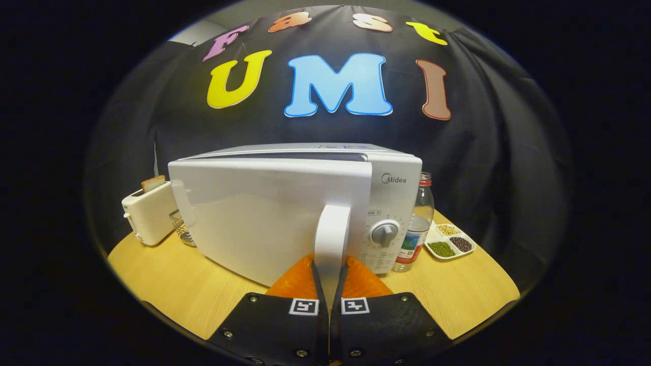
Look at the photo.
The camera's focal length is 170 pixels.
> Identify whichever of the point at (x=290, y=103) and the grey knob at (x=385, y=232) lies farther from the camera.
the point at (x=290, y=103)
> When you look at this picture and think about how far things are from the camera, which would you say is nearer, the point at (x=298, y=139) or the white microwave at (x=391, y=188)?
the white microwave at (x=391, y=188)
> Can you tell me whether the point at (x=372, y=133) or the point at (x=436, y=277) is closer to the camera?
the point at (x=436, y=277)
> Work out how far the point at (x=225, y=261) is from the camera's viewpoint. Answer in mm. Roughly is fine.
223mm
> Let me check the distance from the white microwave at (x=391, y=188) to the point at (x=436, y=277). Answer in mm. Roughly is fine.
258mm
